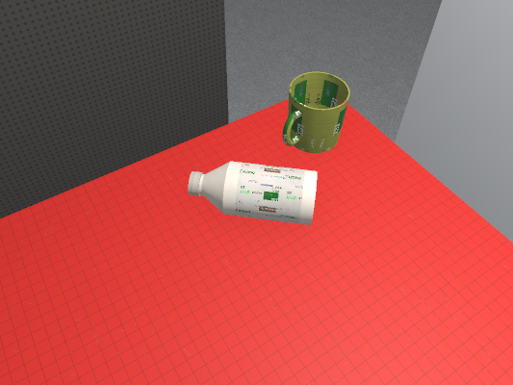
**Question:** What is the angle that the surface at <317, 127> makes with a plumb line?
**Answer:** 2 deg

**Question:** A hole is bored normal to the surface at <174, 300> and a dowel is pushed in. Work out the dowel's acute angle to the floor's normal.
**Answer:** 0 deg

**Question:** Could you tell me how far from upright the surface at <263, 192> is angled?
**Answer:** 51 deg

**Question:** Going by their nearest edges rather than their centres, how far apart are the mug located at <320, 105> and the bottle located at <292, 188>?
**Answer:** 0.06 meters

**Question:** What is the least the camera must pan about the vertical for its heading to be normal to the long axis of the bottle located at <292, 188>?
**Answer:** 8 deg

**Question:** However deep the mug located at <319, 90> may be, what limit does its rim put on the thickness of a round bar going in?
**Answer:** 0.08 meters

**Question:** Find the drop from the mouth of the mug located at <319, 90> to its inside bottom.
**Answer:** 0.08 meters

